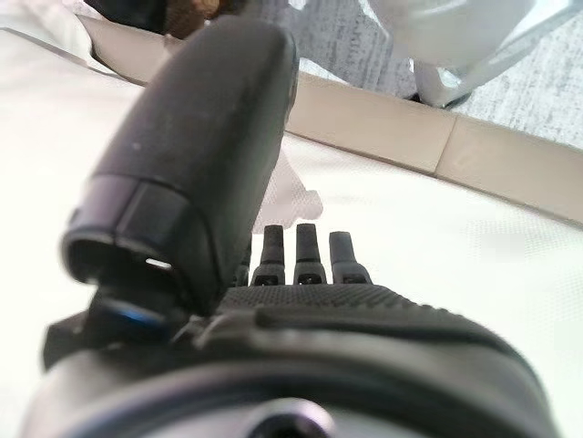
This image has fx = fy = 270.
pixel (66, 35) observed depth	45.9 centimeters
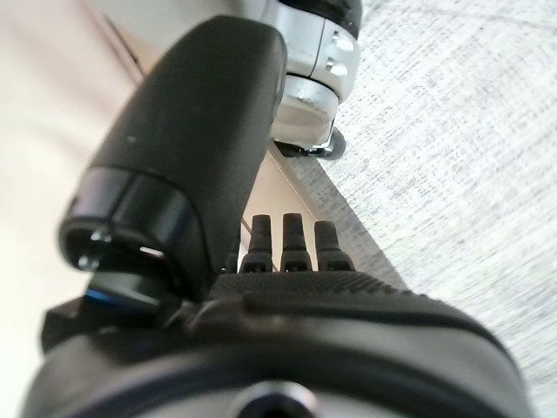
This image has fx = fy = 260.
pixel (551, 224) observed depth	42.9 centimeters
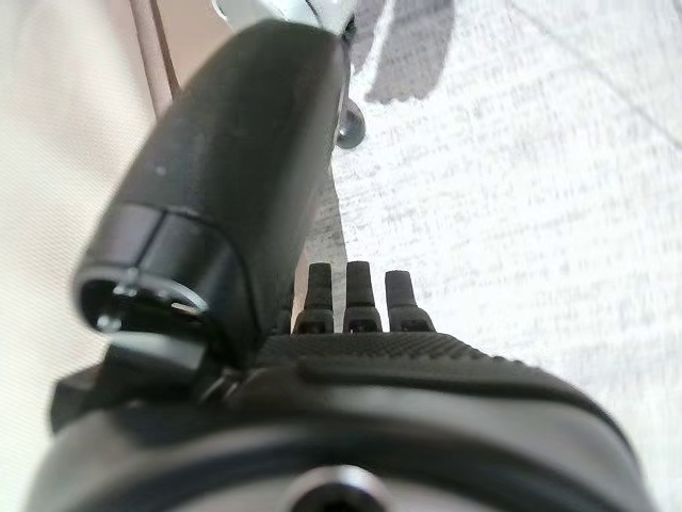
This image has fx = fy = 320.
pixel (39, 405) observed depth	22.5 centimeters
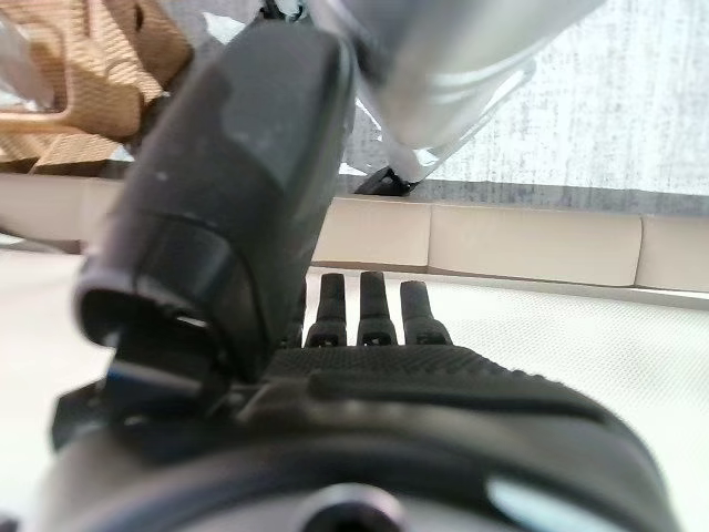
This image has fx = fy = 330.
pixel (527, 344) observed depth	26.7 centimeters
